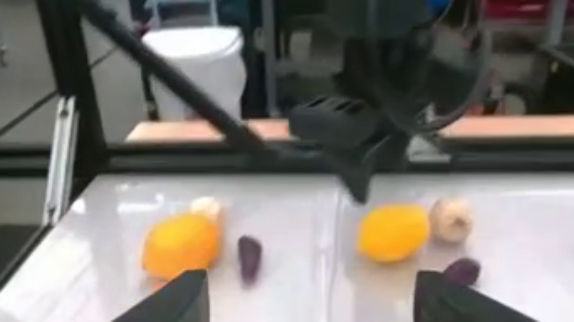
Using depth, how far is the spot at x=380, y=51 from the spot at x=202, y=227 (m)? 0.227
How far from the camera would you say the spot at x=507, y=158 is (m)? 0.658
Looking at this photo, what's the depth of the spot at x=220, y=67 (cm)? 235.1
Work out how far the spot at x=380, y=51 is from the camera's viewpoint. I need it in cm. 37.6
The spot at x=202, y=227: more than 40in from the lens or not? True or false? false
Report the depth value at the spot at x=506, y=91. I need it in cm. 246.7
